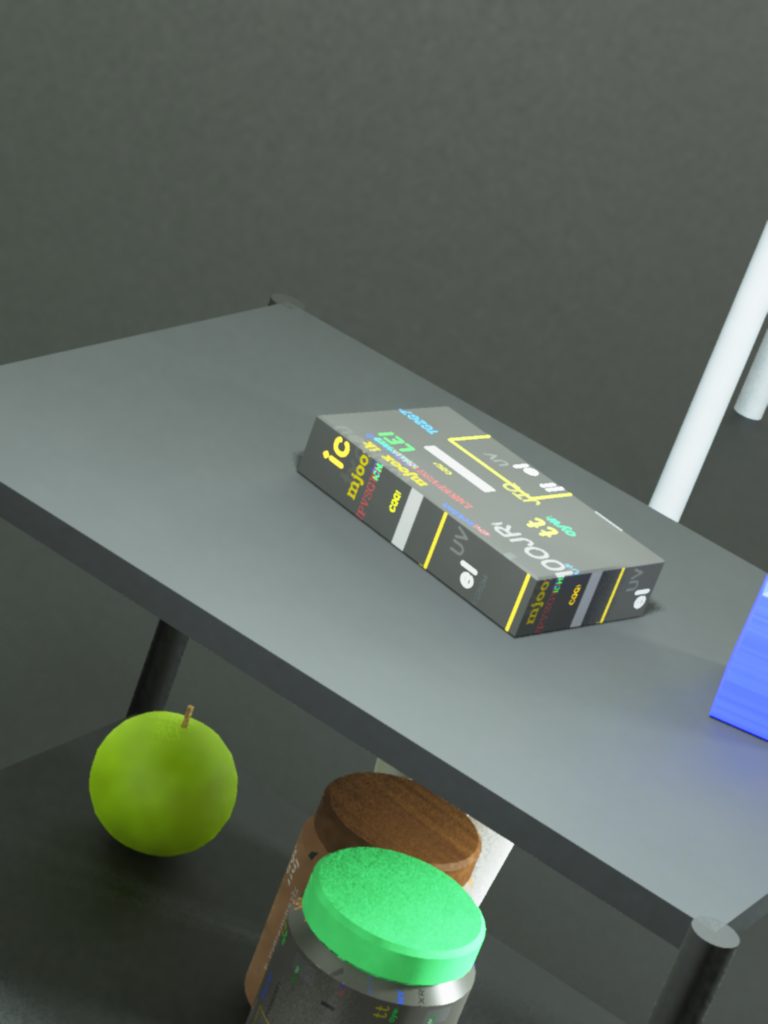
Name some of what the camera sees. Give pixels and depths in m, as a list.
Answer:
- box [480, 519]: 0.995 m

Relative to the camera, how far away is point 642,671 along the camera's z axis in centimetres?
98.7

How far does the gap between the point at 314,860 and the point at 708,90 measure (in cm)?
287.8

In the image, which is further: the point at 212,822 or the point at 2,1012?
the point at 212,822

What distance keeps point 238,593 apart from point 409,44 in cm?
262.2

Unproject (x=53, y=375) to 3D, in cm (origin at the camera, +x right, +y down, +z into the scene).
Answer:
(-12.4, -5.1, 104.7)

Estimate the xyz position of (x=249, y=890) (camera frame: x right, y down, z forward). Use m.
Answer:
(-0.057, 0.160, 1.177)

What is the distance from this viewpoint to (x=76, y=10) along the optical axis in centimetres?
311.6

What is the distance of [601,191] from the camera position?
3.175m

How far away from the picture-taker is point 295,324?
118.2 cm

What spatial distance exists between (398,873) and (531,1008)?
0.209 metres

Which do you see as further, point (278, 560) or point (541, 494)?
point (541, 494)

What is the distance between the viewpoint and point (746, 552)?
233.3 cm

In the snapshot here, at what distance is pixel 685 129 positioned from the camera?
3.568 meters

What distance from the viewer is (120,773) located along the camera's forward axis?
1.148m

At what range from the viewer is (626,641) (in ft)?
3.298

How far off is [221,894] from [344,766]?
608mm
